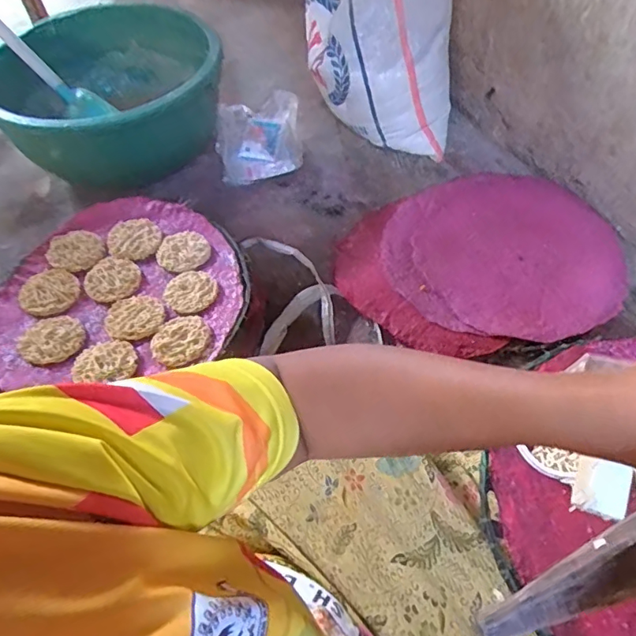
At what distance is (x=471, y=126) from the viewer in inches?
42.99

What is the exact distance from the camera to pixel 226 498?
282 millimetres

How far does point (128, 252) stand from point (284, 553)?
518mm

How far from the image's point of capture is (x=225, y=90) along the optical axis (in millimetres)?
1435

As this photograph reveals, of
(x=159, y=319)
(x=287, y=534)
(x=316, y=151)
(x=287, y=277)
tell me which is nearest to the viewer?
(x=287, y=534)

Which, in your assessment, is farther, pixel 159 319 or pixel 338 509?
pixel 159 319

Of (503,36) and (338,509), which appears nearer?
(338,509)

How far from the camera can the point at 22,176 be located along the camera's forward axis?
3.645 feet

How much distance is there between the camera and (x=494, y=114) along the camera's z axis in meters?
1.043

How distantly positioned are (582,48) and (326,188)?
0.510 meters

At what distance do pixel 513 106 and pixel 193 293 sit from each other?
2.379 feet

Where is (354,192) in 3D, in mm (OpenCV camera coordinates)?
(75, -249, 1026)

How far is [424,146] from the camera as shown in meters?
1.058

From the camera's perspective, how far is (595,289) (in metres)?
0.786

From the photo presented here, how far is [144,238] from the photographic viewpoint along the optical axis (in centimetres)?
81.5

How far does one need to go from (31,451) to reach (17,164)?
1.100 metres

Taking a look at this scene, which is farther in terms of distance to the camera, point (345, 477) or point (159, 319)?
point (159, 319)

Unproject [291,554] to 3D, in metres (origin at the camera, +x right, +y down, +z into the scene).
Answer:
(-0.023, 0.219, 0.482)

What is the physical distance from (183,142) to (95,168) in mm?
182

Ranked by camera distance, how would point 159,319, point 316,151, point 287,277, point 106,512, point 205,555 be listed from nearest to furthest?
point 106,512 → point 205,555 → point 159,319 → point 287,277 → point 316,151

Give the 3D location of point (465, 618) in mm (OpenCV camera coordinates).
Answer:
(131, 265, 446)

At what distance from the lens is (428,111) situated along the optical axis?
1.028 metres

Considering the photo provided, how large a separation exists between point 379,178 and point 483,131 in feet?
0.858
